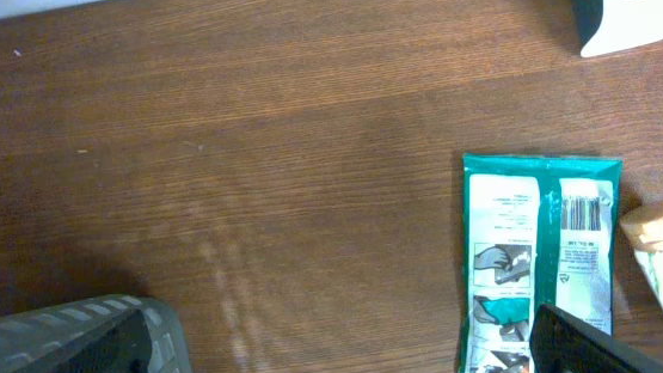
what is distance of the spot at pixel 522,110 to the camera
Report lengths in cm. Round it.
roughly 36 centimetres
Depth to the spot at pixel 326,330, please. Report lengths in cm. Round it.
roughly 37 centimetres
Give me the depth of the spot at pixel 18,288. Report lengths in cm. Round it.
roughly 41 centimetres
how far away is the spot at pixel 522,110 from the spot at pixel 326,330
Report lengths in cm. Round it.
roughly 28 centimetres
